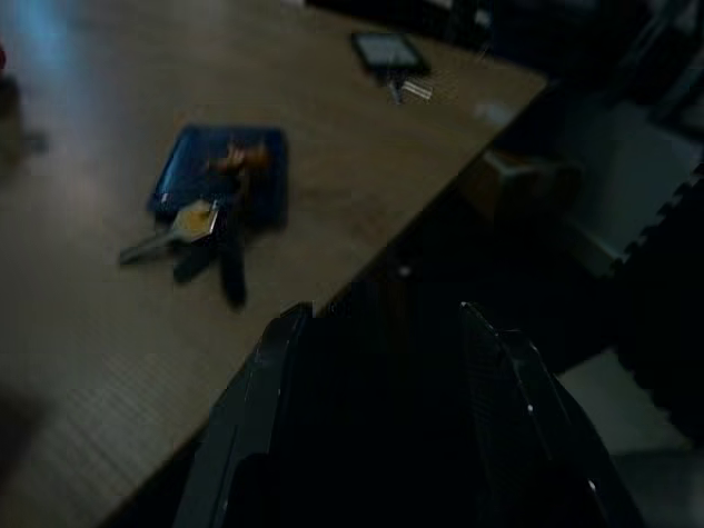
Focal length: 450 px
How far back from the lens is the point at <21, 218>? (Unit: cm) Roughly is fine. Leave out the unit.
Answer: 24
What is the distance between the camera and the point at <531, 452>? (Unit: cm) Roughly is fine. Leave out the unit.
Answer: 7
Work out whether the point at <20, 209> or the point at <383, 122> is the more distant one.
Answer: point at <383, 122>
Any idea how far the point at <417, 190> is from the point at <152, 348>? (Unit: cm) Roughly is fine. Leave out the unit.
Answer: 18
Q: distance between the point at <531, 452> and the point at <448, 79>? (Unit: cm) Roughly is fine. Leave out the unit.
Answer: 44
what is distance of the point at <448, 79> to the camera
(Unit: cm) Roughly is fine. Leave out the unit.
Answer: 45
